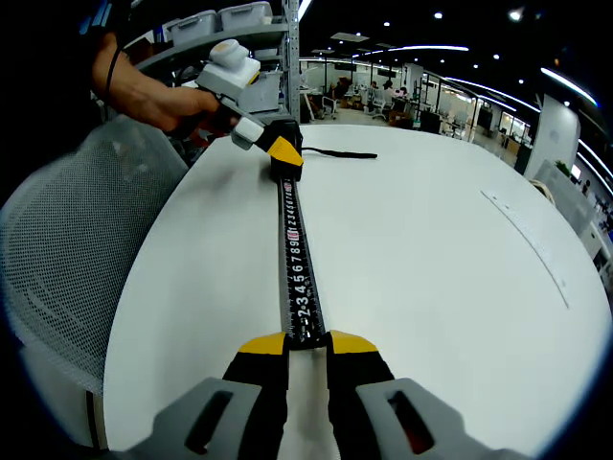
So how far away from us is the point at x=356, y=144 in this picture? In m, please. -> 0.419 meters.
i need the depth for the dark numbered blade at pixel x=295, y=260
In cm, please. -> 16.2 centimeters.
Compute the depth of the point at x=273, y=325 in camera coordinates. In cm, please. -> 13.2 centimeters.
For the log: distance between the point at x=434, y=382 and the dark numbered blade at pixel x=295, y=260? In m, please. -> 0.144 meters.
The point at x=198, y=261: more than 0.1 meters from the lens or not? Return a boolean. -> True
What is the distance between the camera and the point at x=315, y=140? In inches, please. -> 17.2 inches.
